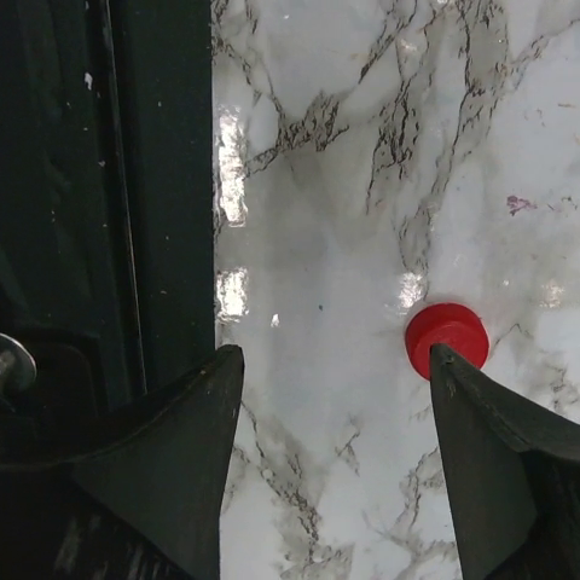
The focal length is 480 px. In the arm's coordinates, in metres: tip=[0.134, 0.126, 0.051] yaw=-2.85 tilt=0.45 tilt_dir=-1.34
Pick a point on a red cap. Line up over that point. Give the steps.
Red cap: at (451, 325)
Spot straight below the gripper: (334, 300)
Error right in the picture ≈ 0.045 m
Error up in the picture ≈ -0.007 m
Picture right, in the arm's axes = (cos(yaw), sin(yaw)) = (cos(-2.85), sin(-2.85)) = (-0.958, -0.287)
Picture up, in the arm's axes = (-sin(yaw), cos(yaw)) = (0.287, -0.958)
Move = error right · picture right + error up · picture up = 0.045 · (-0.958, -0.287) + (-0.007) · (0.287, -0.958) = (-0.045, -0.006) m
Goal = tip + move = (0.134, 0.126) + (-0.045, -0.006) = (0.089, 0.120) m
Distance to move = √((-0.045)² + (-0.006)²) = 0.045 m
Lined up to begin with (within 0.02 m)? 0.045 ≥ 0.02, so no
